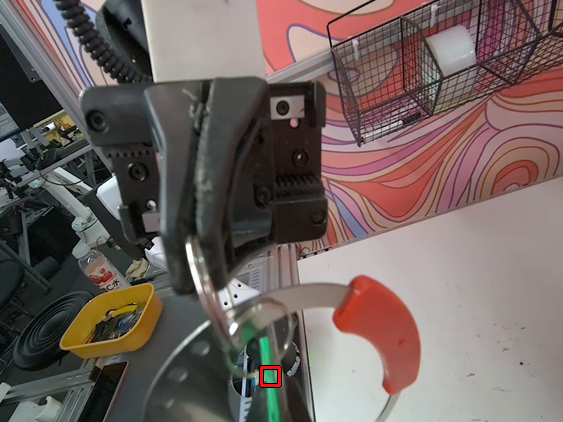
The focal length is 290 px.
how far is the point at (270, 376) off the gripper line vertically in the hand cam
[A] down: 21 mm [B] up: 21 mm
B
